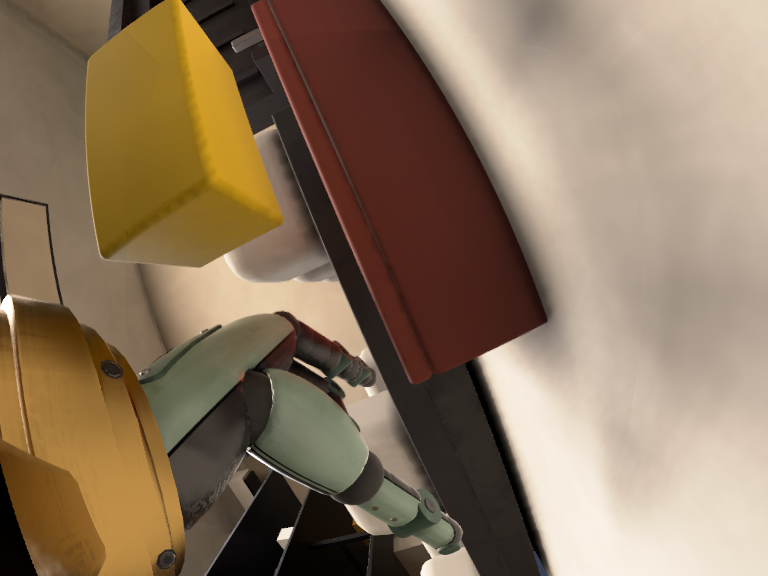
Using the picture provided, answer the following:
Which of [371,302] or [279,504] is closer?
[371,302]

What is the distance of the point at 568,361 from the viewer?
3.83 inches

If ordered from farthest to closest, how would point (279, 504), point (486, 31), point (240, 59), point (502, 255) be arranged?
point (279, 504) > point (240, 59) > point (502, 255) > point (486, 31)

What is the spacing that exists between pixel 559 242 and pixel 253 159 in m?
0.081

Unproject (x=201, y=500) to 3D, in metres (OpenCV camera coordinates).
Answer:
(-0.035, 0.040, 0.047)

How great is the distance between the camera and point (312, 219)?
12.22 inches

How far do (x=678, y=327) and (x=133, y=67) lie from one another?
12.0 cm

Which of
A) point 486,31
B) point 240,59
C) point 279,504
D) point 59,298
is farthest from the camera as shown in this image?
point 279,504

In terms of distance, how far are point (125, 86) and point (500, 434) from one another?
389mm

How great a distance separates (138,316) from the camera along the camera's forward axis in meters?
2.424

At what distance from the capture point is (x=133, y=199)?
4.5cm

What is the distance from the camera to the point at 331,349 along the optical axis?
0.139 metres

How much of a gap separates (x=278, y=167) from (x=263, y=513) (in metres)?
2.387

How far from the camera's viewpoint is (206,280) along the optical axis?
262.1 centimetres

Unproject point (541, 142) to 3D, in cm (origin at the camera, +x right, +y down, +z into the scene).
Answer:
(3.6, -3.3, 6.4)

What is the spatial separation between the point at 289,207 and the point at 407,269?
236 millimetres

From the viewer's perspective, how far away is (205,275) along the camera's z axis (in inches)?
103.18

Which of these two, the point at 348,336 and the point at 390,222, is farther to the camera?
the point at 348,336

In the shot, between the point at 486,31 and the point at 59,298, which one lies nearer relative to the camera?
the point at 486,31

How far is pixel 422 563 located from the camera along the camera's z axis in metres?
1.201

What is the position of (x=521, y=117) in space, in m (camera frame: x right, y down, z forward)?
(0.033, -0.041, 0.067)

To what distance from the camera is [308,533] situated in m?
1.457

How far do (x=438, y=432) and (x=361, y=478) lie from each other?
235mm
